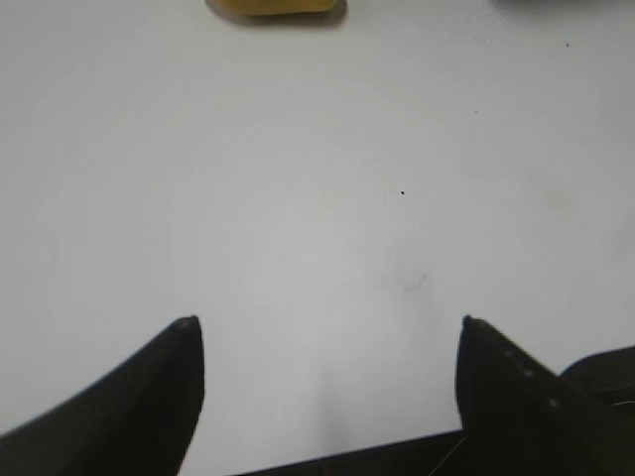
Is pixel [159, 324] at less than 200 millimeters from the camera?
Nope
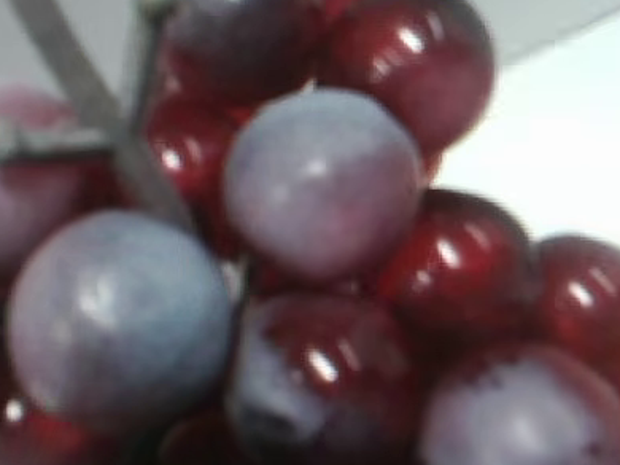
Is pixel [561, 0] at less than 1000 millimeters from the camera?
Yep
